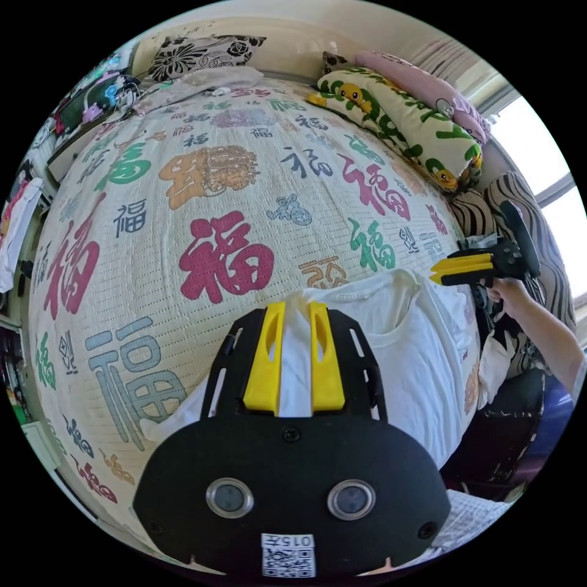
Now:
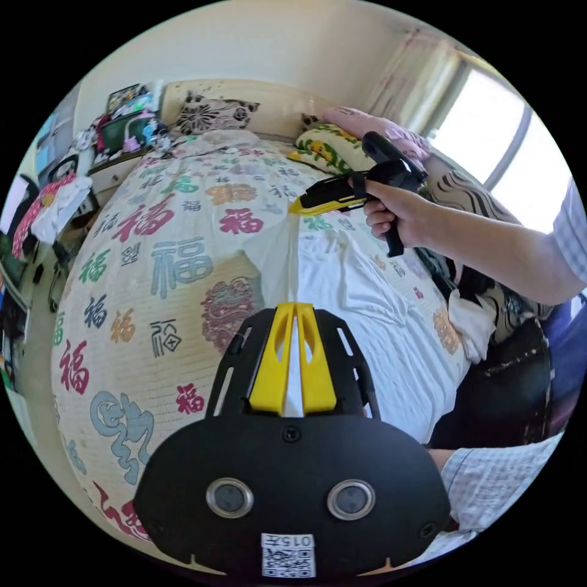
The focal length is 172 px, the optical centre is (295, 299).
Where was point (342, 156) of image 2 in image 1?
[386, 111]
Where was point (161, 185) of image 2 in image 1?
[99, 172]
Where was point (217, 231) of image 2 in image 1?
[177, 298]
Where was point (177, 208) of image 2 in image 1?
[106, 230]
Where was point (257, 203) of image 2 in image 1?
[258, 195]
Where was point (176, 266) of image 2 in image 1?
[131, 396]
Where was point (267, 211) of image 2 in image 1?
[280, 218]
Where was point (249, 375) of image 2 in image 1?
on the gripper
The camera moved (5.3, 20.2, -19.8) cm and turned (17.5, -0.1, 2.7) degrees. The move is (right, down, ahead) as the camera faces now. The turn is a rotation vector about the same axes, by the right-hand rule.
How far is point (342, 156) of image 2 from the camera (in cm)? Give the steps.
Match in image 1: (386, 111)
Lens distortion: too large to triangulate
Depth ≈ 72.8 cm
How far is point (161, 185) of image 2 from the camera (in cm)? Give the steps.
Match in image 1: (99, 172)
Lens distortion: too large to triangulate
Depth ≈ 39.9 cm
